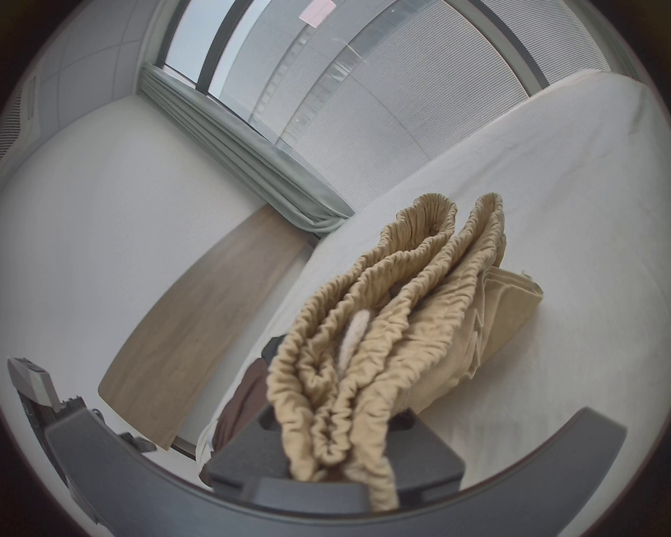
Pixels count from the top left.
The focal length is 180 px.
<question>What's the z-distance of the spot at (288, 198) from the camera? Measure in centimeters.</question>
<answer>108.7 centimeters.</answer>
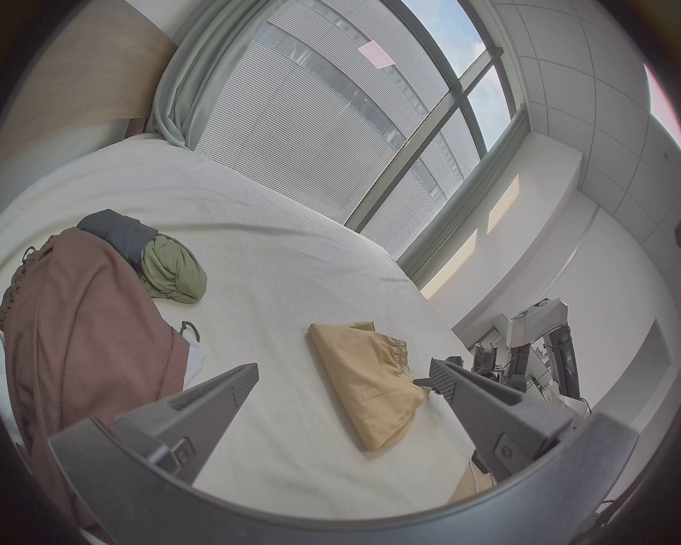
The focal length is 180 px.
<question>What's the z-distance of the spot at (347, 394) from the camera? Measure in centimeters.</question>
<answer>26.6 centimeters.</answer>
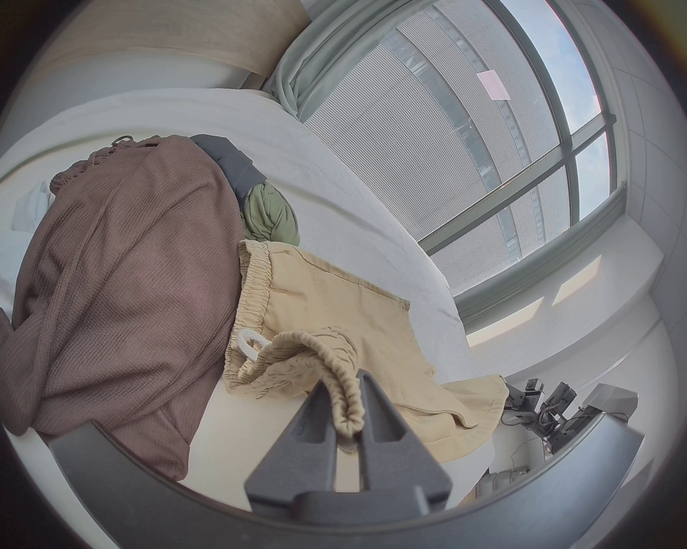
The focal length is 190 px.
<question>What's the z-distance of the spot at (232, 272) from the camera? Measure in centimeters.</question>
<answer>18.2 centimeters.</answer>
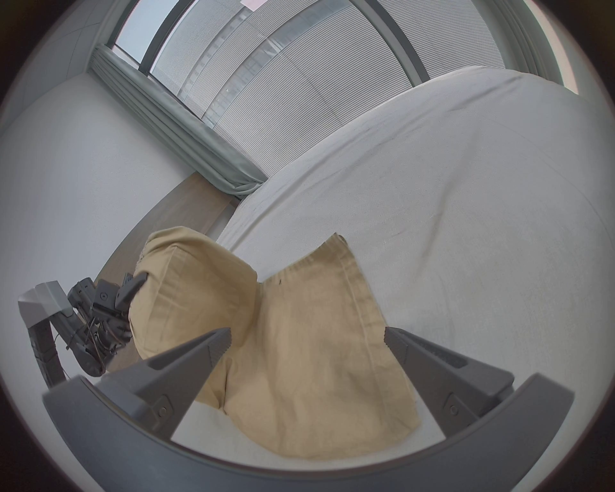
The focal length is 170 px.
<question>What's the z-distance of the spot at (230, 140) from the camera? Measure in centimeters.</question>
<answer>111.4 centimeters.</answer>
